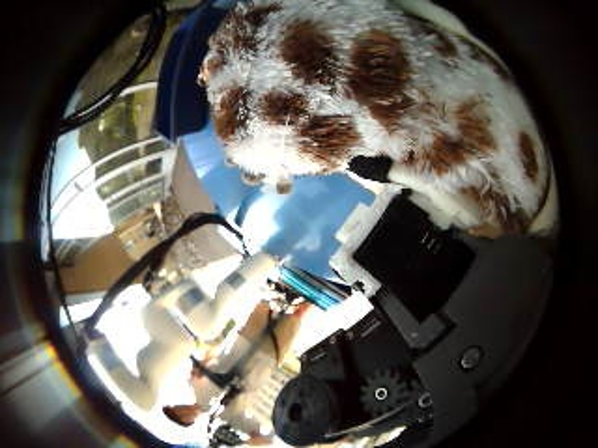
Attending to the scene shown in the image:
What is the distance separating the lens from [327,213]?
234 mm

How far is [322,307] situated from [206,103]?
731 mm

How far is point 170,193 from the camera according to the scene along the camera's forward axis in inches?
134.14

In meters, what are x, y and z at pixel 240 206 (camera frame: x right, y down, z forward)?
(-0.154, -0.038, 0.362)

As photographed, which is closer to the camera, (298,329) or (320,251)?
(320,251)

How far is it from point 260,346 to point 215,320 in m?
0.591

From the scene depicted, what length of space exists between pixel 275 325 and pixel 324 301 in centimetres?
58.2

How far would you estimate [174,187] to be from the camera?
3010 millimetres

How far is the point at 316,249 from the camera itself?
28.9 cm

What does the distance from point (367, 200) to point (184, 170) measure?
127.86 inches

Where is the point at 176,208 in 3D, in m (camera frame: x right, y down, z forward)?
(-3.758, -0.381, 3.543)

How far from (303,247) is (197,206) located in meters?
3.021

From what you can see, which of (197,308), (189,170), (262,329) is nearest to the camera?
(197,308)

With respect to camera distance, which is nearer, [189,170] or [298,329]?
[298,329]

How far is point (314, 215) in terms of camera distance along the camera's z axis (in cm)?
25.1

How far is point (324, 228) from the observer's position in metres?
0.253

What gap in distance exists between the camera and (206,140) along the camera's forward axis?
1.029 feet

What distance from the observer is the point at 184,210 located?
3.230 meters

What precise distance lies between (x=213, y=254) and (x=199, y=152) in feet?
11.470

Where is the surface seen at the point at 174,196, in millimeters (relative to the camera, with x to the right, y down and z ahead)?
(-3678, -703, 3361)

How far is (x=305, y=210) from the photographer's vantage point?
25.6cm

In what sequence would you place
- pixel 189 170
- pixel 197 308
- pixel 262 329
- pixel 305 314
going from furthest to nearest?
pixel 189 170 > pixel 305 314 > pixel 262 329 > pixel 197 308

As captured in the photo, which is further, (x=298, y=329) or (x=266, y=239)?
(x=298, y=329)
